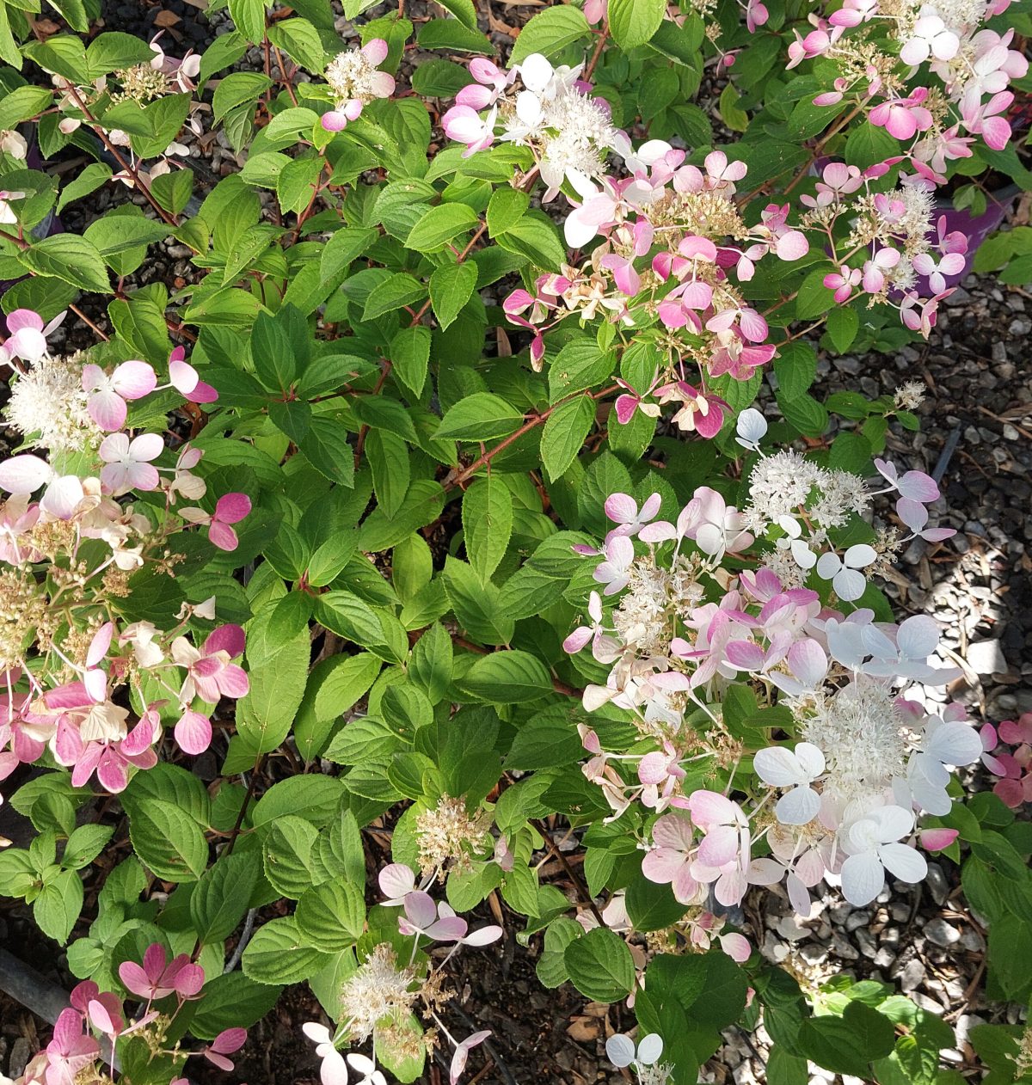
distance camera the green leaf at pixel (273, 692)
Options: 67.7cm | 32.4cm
67.7cm

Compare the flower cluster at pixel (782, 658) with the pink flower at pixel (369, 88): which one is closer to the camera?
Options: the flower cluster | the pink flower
the flower cluster

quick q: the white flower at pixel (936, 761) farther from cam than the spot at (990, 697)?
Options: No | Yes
No

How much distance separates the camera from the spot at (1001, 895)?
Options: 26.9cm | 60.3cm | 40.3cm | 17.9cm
60.3cm

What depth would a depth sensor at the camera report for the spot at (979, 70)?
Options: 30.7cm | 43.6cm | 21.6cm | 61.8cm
61.8cm

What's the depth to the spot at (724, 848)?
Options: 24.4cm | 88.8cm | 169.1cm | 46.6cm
46.6cm

